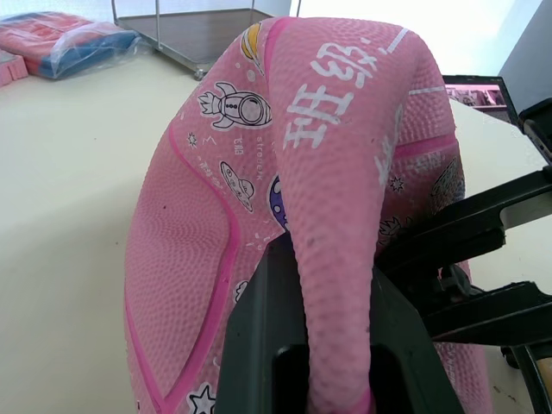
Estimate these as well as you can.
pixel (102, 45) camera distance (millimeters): 391
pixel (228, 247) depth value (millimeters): 118
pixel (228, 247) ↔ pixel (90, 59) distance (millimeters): 374
